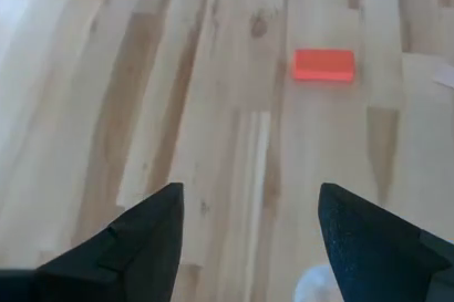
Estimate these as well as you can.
How long would the block seen at (322, 64) be if I held it up to a ruler?
[A] 13 centimeters [B] 6 centimeters
Answer: [B]
Determine the physical width of the block seen at (322, 64).
[A] 5 centimeters [B] 3 centimeters
Answer: [B]
distance from camera to the block seen at (322, 64)?
[A] 68 centimeters [B] 36 centimeters
Answer: [B]
